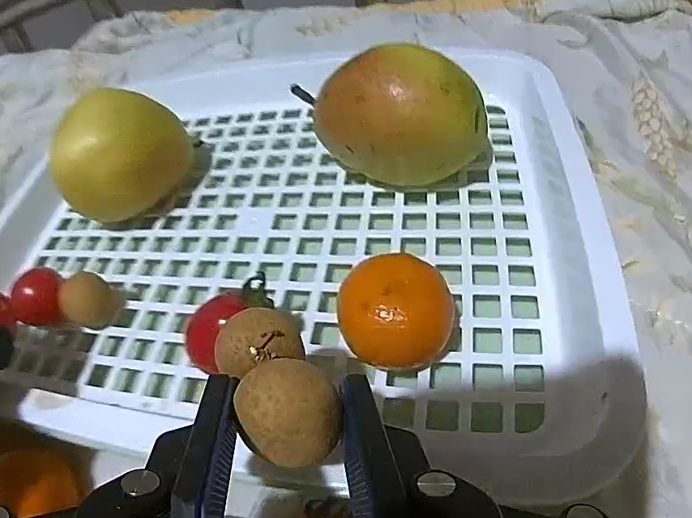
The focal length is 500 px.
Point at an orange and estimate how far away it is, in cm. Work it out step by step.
Location: (395, 310)
Opposite edges: (336, 312), (455, 312)
Size in the image = 455 - 336 = 119 px
True size ~ 4.1 cm
Depth = focal length * true size / size in the image = 500 * 4.1 / 119 = 17.2 cm
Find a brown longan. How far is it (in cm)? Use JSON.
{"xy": [288, 409], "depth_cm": 10.7}
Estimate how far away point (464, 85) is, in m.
0.194
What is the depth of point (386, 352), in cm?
15.9
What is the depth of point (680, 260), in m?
0.169
